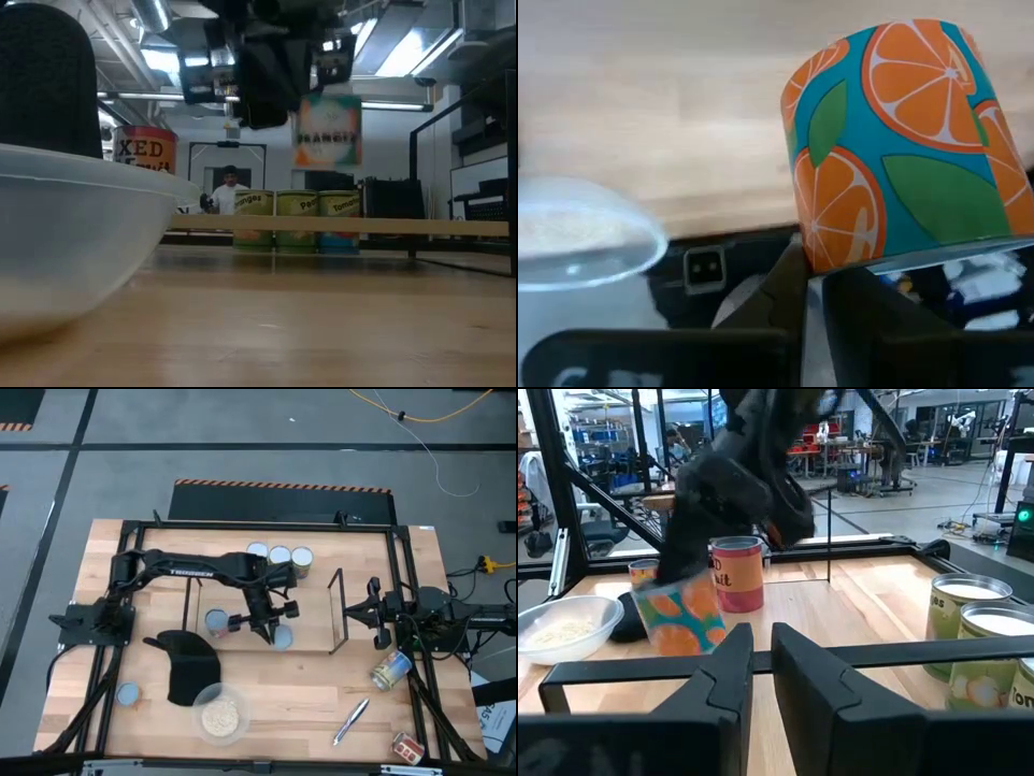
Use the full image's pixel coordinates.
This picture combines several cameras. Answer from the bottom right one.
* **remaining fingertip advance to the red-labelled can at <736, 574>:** 31.1 cm
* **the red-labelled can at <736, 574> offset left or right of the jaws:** left by 0.6 cm
